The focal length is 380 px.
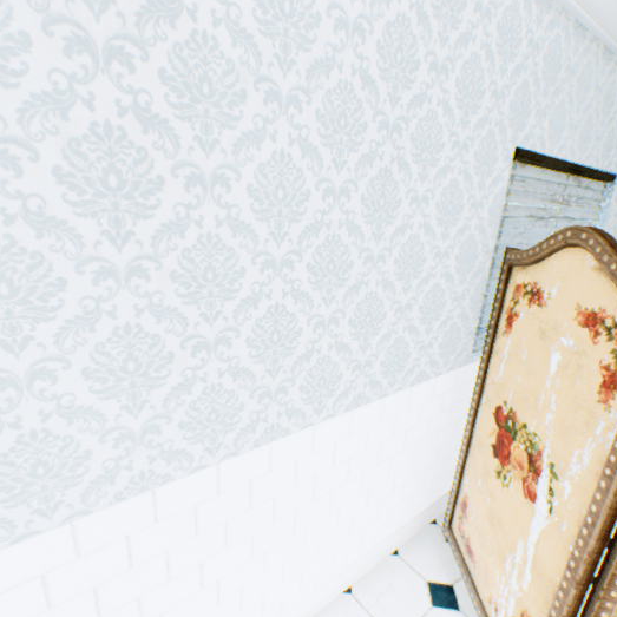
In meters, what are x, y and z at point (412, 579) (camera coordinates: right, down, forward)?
(0.60, 1.57, 2.12)

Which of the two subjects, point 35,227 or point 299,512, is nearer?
point 35,227

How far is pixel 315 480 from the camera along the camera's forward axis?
1628 millimetres

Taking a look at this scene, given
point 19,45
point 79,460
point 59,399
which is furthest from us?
point 79,460

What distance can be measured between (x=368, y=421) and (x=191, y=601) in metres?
1.00

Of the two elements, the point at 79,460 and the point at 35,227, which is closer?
the point at 35,227

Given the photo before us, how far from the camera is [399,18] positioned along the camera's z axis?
50.5 inches

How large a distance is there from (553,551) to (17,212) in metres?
2.02

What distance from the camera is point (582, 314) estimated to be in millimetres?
1402

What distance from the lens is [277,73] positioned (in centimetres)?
106

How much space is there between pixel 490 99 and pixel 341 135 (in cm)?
91

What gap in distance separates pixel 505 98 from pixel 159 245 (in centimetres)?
172

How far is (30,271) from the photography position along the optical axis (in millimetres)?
806

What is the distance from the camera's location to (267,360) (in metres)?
1.28

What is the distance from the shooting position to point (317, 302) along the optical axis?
137 centimetres

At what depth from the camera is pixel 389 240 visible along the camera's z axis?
5.04 ft

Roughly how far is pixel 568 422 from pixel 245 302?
1.28 m

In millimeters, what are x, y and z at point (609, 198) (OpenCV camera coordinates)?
(2394, -865, 3113)

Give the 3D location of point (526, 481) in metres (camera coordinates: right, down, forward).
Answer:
(0.95, 0.76, 1.63)

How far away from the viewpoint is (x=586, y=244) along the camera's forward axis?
1386mm

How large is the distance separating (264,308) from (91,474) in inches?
26.7

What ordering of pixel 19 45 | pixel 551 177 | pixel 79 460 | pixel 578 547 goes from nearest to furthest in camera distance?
pixel 19 45
pixel 79 460
pixel 578 547
pixel 551 177

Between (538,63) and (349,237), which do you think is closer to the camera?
(349,237)
